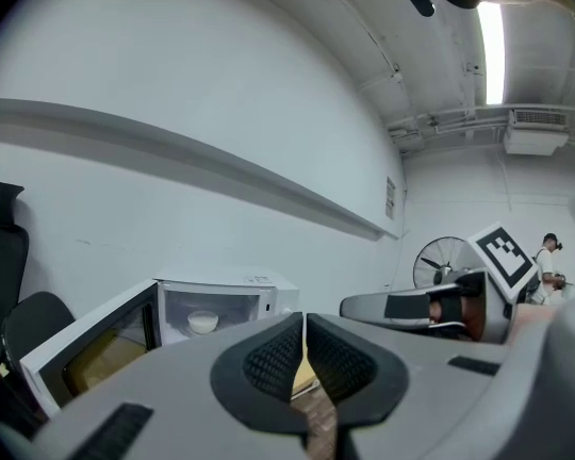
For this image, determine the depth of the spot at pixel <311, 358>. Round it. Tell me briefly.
Around 9 cm.
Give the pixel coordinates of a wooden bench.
I can't spot any wooden bench.
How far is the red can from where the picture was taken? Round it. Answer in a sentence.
The camera can't see the red can from here.
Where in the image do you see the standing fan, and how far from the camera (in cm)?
<439, 260>, 132 cm
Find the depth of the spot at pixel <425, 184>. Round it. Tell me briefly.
Estimated at 225 cm.
